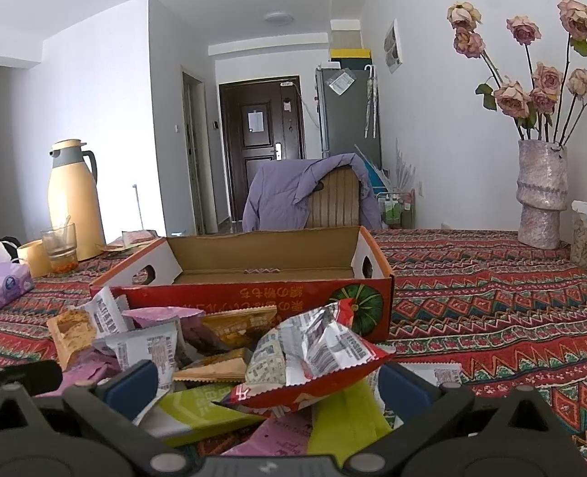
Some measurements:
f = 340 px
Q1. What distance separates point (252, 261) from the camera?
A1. 55.1 centimeters

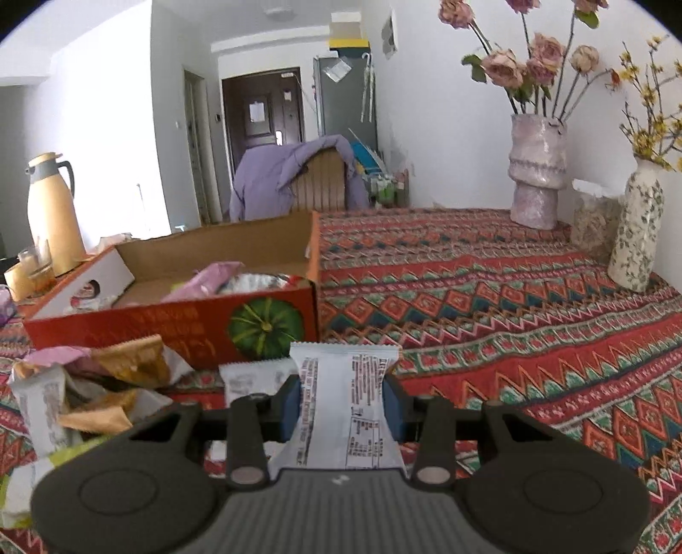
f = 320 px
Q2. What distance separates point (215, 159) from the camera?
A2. 373.6 centimeters

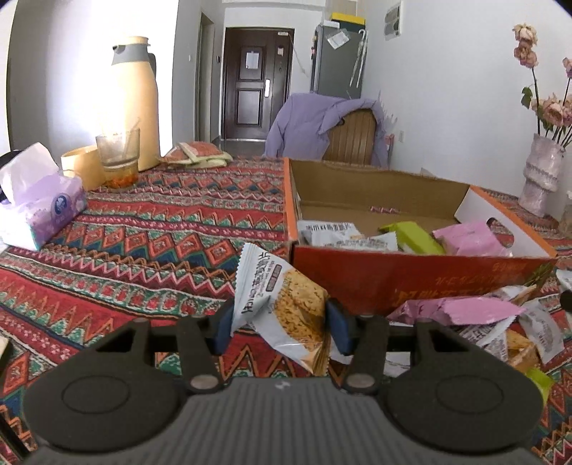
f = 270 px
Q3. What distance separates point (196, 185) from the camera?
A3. 45.0 centimeters

